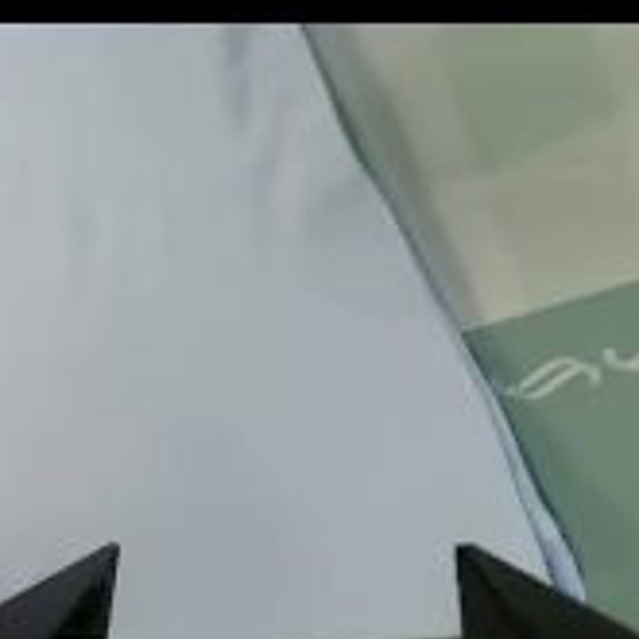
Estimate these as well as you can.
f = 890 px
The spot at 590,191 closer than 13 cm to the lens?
no
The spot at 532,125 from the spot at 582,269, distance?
4.0 cm
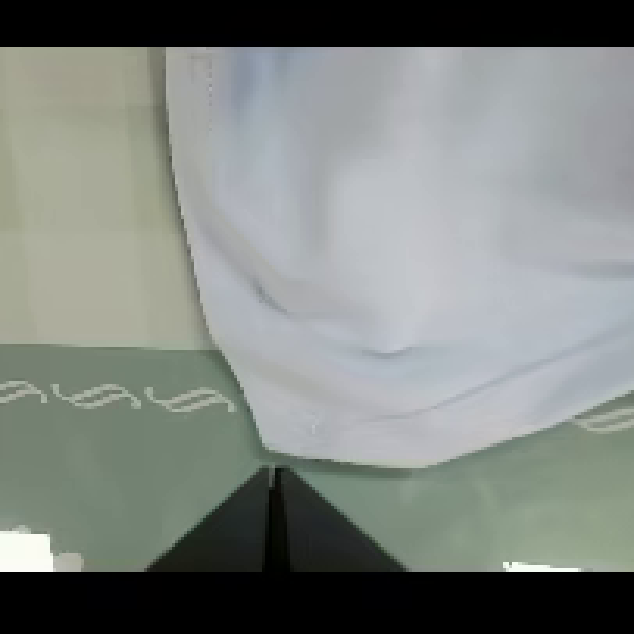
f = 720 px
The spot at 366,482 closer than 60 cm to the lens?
yes
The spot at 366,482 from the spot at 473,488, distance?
3.8 cm
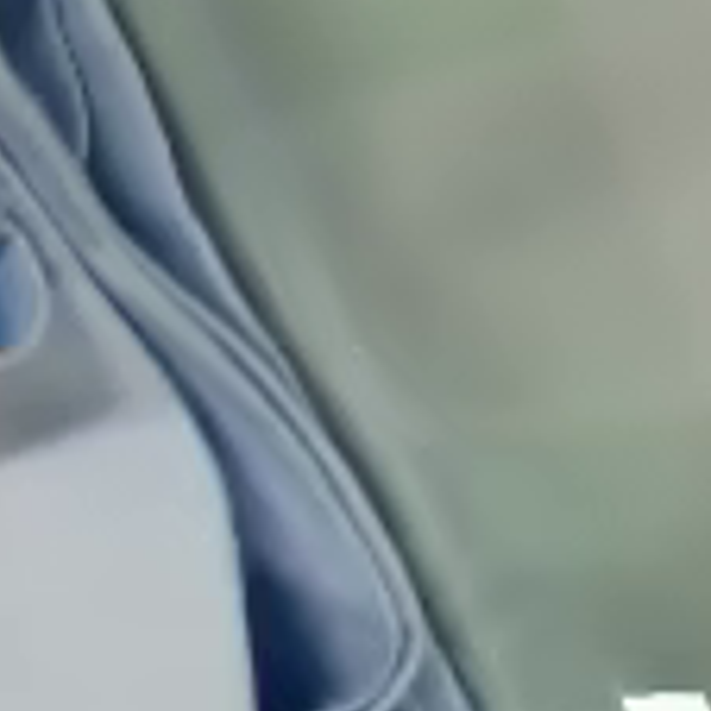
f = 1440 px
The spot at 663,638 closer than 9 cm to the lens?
no
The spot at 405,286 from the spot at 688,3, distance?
5.0 cm
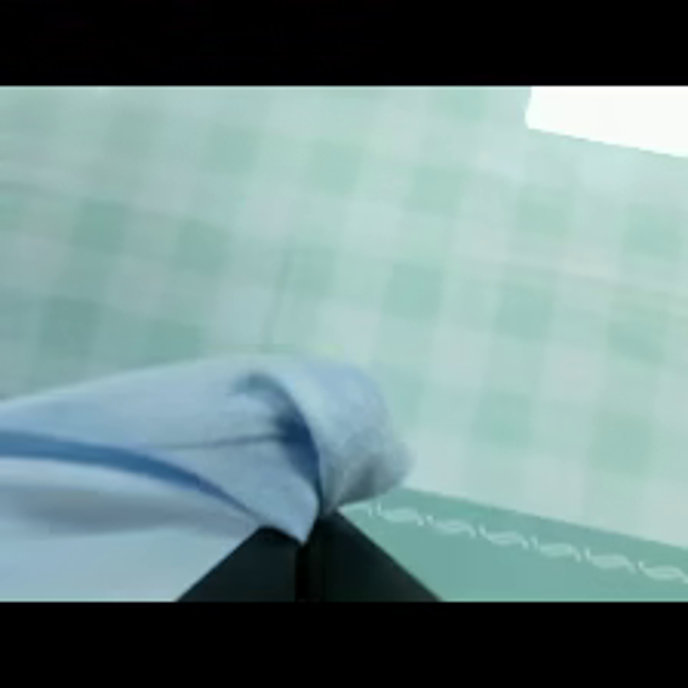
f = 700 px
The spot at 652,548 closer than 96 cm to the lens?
yes
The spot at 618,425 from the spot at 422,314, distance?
15.9 cm
